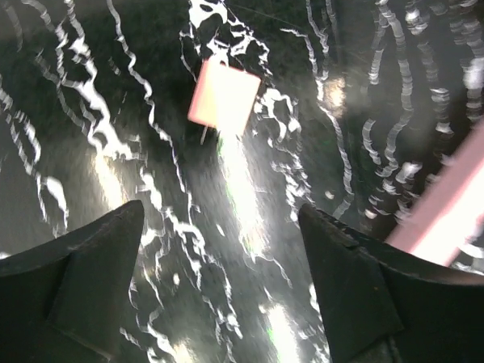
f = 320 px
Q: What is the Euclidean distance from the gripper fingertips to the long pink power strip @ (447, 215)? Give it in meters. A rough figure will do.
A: around 0.22 m
